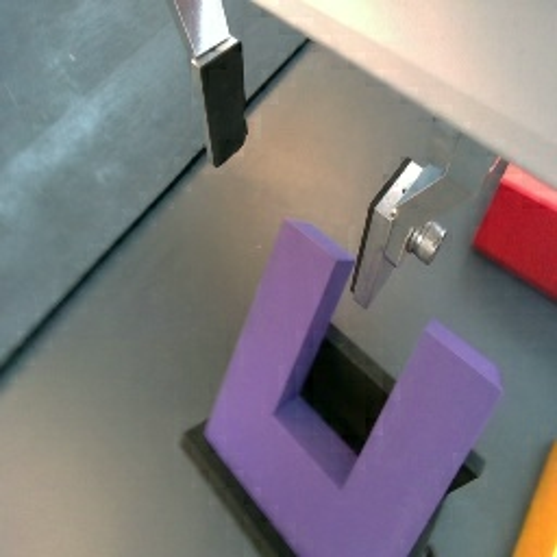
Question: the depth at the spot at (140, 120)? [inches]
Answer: The camera is 11.4 in from the spot at (140, 120).

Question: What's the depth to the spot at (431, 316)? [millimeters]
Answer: It's roughly 231 mm from the lens.

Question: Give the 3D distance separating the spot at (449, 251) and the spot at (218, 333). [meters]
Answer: They're about 0.175 m apart.

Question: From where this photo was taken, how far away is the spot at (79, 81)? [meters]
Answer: It's roughly 0.269 m from the lens.

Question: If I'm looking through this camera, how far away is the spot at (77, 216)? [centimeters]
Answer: That's 26.7 cm.

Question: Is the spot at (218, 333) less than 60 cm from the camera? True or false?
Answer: true

